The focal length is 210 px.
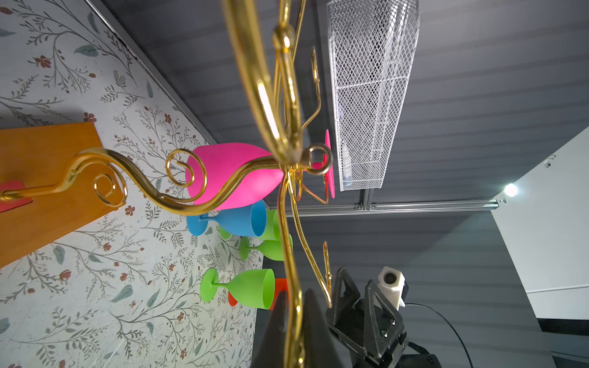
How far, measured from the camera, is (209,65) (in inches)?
17.09

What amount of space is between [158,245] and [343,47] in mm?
448

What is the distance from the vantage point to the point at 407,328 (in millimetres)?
723

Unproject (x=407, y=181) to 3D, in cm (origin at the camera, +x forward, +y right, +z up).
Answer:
(75.8, 41.5, 0.7)

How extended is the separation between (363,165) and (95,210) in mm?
502

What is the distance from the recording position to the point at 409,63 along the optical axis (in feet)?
0.885

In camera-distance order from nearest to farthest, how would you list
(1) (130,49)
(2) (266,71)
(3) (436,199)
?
1. (2) (266,71)
2. (1) (130,49)
3. (3) (436,199)

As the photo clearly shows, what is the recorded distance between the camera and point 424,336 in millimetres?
703

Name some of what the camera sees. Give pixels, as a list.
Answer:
- glass (229,172)

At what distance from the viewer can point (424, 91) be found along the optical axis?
1.470ft

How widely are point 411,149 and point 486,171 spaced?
29.8cm

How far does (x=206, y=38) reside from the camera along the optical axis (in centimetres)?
38.7

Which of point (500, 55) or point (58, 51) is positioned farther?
point (500, 55)

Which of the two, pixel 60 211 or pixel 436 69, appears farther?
pixel 436 69

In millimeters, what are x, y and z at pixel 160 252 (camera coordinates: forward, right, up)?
(403, -262, -126)

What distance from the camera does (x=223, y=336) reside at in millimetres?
579

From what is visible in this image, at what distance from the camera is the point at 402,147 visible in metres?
0.601

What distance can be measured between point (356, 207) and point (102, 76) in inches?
35.14
